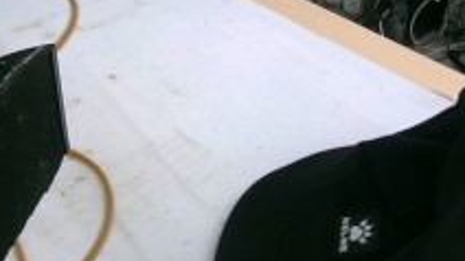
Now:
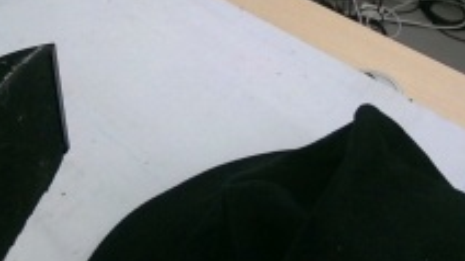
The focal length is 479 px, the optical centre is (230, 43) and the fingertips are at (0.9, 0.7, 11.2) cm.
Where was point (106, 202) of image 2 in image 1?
[233, 174]
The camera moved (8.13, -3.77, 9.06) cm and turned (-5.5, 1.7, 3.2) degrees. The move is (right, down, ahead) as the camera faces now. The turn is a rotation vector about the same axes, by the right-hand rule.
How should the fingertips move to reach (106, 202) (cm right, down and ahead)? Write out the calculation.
Same point in image 1: (233, 174)
Lens distortion: small
Without the rotation = (233, 174) rotated by (5.5, -1.7, -3.2) degrees = (225, 126)
Shift in x = 225 − 106 = 119 px
Pixels from centre = 225 − 230 = -5 px
Depth = (focal length × move right − pixels from centre × move ahead) ÷ shift = (479 × 8.13 − (-5) × 9.06) ÷ 119 = (3894.27 − (-45.3)) ÷ 119 = 3939.57 ÷ 119 = 33.1 cm
Right of the camera = (x − centre x) × depth ÷ focal length = (106 − 230) × 33.1 ÷ 479 = -8.6 cm
Down from the camera = (y − centre y) × depth ÷ focal length = (202 − 43) × 33.1 ÷ 479 = 11.0 cm
Offset = (right, down, depth) − fingertips = (-8.6, 11.0, 33.1) − (0.9, 0.7, 11.2) = (-9.5, 10.3, 21.9) cm
Between the fingers? no
